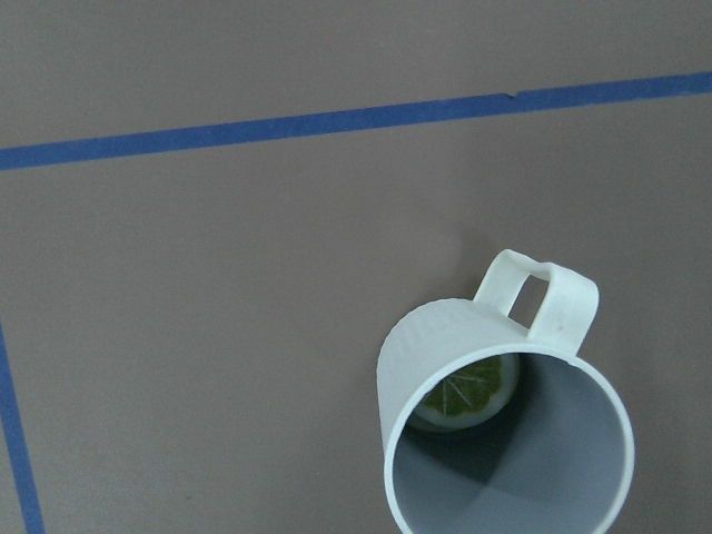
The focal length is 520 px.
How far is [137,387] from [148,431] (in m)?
0.024

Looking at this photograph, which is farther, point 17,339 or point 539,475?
point 17,339

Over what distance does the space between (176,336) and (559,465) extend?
0.611ft

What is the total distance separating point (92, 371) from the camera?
263mm

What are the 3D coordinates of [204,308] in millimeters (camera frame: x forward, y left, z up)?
(260, 76, -19)

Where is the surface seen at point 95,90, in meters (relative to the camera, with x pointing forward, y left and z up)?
(0.244, 0.123, 0.085)

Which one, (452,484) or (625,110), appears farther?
(625,110)

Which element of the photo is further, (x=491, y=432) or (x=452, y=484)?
(x=491, y=432)

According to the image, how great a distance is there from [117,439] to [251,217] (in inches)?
5.35

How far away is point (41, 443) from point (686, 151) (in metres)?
0.358

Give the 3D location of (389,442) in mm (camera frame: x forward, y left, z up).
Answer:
(168, -11, -56)

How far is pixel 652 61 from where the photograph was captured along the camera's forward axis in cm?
24.7

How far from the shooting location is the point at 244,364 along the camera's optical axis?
0.866 ft

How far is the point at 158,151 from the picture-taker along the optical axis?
0.249 meters

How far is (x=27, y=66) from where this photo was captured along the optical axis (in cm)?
24.2

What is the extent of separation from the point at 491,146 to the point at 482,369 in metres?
0.109

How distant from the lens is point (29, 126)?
245mm

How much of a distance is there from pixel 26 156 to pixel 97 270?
6.3 centimetres

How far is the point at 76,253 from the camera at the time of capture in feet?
0.834

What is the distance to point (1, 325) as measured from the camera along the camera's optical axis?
0.847ft

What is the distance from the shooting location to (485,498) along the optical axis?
22.0 cm
